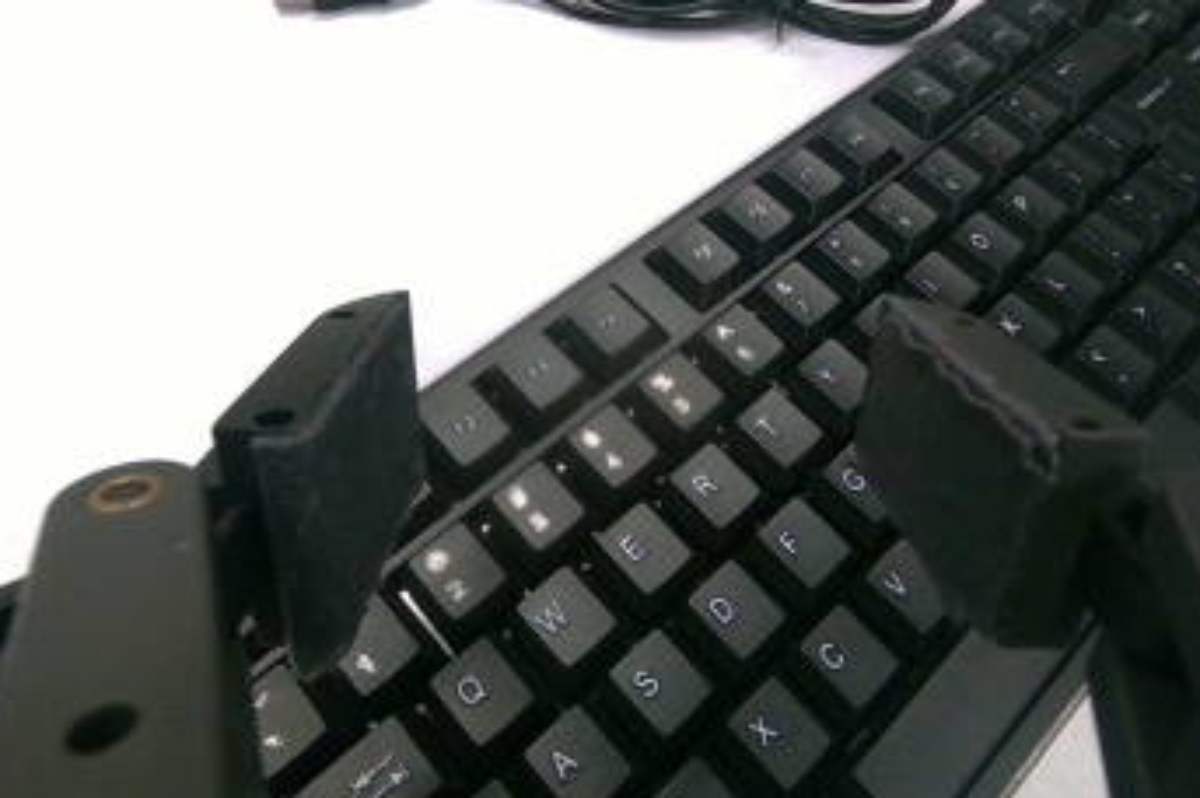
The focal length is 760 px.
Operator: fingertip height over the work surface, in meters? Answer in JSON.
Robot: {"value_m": 0.061}
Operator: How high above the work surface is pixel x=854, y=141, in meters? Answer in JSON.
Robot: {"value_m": 0.023}
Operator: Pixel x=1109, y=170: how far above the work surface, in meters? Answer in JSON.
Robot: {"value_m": 0.021}
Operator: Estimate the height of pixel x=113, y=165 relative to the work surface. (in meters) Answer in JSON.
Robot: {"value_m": 0.000}
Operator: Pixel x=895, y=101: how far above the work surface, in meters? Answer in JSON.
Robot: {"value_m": 0.021}
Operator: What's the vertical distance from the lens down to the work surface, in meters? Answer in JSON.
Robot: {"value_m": 0.154}
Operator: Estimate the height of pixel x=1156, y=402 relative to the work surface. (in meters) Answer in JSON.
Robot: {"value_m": 0.015}
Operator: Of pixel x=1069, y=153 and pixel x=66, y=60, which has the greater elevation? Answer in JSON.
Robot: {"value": "pixel x=1069, y=153"}
